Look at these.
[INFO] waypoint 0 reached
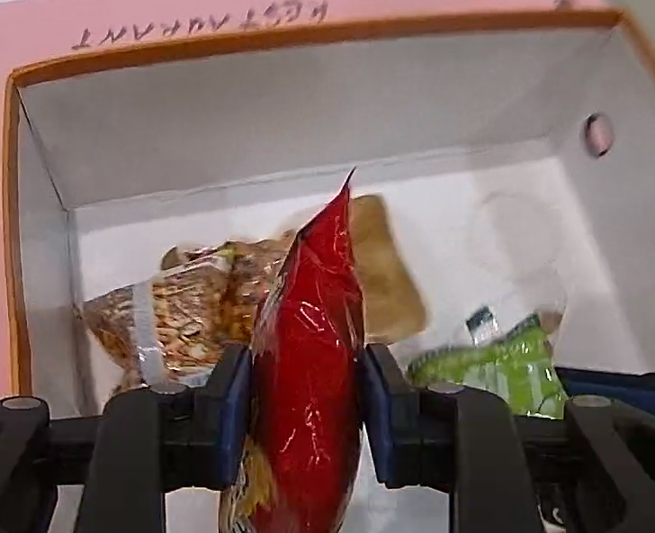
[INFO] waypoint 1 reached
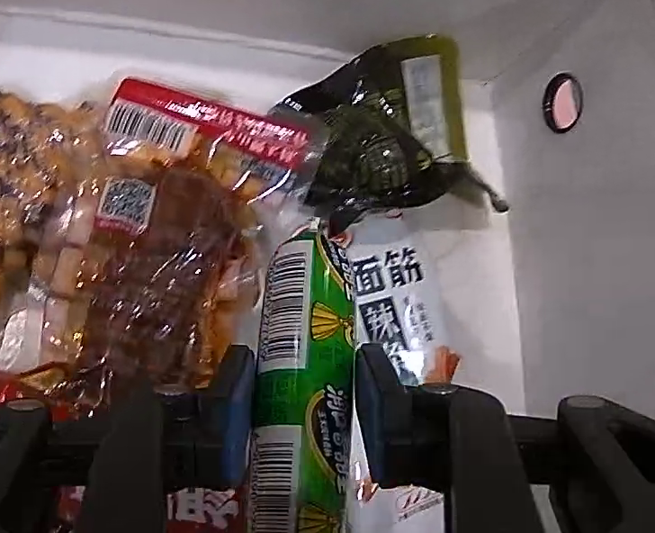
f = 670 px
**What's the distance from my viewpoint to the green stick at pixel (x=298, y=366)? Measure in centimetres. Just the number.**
14.0

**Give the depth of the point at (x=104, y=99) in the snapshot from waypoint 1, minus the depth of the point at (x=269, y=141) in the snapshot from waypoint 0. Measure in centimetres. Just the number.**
-12.4

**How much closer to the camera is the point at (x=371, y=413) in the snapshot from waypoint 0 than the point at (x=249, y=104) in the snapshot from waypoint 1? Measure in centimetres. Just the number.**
11.6

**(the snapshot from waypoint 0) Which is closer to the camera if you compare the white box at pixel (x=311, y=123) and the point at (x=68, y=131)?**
point at (x=68, y=131)

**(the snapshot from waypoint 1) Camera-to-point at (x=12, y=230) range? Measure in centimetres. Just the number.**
17.2

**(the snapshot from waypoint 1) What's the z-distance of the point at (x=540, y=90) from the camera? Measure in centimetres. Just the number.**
25.0

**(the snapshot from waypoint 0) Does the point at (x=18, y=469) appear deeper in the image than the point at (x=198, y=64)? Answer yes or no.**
No

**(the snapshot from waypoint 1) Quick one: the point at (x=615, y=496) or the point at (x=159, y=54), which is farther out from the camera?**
point at (x=159, y=54)

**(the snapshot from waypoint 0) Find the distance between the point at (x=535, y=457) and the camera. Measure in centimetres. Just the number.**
9.5

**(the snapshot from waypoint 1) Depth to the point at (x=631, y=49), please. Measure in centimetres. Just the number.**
20.5

